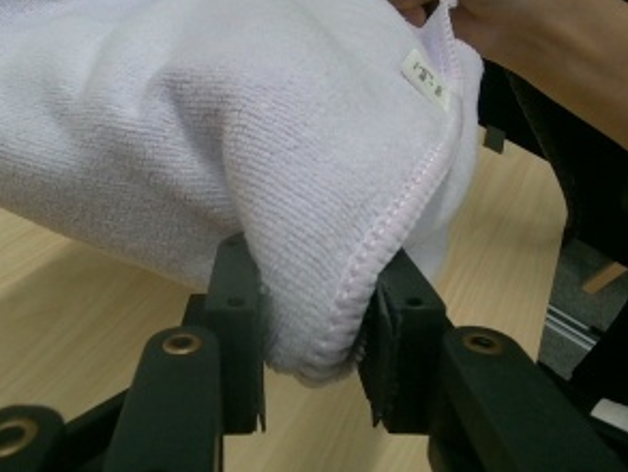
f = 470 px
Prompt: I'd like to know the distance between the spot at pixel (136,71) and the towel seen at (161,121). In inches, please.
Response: Roughly 0.7 in.

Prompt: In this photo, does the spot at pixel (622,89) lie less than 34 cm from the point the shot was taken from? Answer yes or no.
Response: Yes.

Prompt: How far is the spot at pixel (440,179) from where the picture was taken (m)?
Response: Roughly 0.102 m.

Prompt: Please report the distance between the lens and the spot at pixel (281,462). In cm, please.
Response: Roughly 21.9 cm.

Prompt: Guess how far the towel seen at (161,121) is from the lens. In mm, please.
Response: Roughly 96 mm.

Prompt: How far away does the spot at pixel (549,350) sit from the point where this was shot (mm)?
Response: Roughly 1288 mm.

